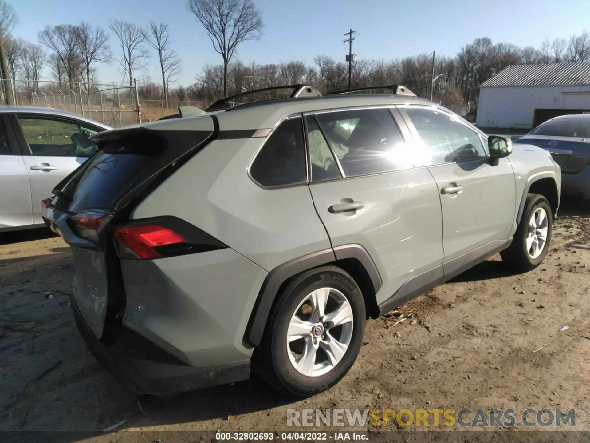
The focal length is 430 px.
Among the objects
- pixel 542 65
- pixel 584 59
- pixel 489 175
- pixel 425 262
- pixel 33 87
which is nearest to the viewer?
pixel 425 262

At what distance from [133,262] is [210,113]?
3.41 feet

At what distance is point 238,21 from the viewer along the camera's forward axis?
181ft

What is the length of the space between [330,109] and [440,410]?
197cm

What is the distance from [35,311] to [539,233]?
5.00m

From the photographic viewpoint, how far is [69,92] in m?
24.2

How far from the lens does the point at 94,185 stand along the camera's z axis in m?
2.44

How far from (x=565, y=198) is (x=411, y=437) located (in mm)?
6797

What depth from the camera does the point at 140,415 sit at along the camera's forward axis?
2.54 metres

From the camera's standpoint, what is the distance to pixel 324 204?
2.53 metres

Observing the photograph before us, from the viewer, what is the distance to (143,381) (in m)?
2.12

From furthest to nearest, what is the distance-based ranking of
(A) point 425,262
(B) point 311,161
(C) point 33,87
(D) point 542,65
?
(D) point 542,65 → (C) point 33,87 → (A) point 425,262 → (B) point 311,161

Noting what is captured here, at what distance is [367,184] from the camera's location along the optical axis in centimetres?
279

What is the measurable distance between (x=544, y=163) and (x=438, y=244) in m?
2.16

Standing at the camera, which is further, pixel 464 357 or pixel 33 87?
pixel 33 87

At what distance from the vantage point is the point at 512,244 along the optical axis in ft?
14.3

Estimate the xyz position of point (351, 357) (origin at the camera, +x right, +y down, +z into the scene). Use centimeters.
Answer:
(36, 87, 276)

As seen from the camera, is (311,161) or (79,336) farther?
(79,336)

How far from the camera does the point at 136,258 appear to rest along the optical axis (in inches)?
80.4

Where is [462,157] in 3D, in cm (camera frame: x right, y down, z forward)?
(143, -55, 367)

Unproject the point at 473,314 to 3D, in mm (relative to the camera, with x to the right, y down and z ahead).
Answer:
(1538, 799, 3713)

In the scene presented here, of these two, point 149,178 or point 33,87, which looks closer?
point 149,178

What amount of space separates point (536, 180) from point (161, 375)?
4.10 m
